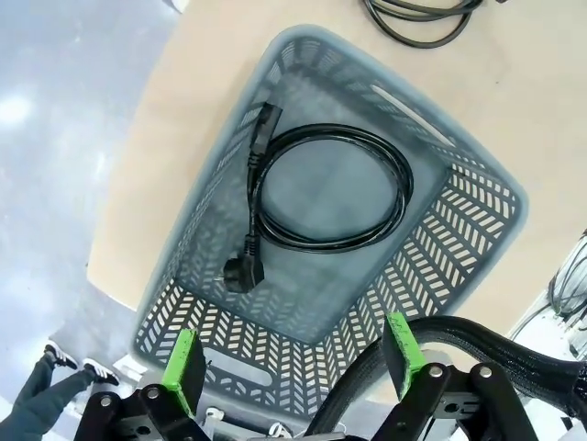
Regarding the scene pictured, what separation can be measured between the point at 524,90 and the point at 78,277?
5.388 ft

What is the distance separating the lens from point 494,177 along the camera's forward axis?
0.217 m

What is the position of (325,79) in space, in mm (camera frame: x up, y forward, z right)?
(131, 280, 29)

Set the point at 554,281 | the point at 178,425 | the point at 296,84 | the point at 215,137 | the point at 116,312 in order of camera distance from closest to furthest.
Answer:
1. the point at 178,425
2. the point at 296,84
3. the point at 215,137
4. the point at 554,281
5. the point at 116,312

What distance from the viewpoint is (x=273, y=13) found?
0.847 feet

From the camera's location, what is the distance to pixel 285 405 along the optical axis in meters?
0.309

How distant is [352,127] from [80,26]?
1150 mm

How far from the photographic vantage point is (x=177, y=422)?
0.259ft

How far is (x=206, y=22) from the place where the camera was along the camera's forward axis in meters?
0.259

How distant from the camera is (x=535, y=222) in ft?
1.165

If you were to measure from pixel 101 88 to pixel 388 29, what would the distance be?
1.071 metres

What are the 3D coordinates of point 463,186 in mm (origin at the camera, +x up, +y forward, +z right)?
(38, 294, 166)

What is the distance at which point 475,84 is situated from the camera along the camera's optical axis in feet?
0.939

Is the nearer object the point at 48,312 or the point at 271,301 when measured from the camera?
the point at 271,301

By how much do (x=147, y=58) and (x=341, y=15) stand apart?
0.920 metres

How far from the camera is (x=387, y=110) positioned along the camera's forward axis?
27.2 cm

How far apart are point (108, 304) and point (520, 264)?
5.115 feet

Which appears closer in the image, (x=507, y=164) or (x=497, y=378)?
(x=497, y=378)

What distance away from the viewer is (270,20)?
10.29 inches

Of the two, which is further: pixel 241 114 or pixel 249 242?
pixel 249 242

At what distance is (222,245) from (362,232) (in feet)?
0.491

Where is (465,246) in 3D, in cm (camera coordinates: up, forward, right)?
(-1.9, 26.1, 14.9)

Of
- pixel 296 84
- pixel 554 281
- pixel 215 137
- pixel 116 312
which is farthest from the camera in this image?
pixel 116 312
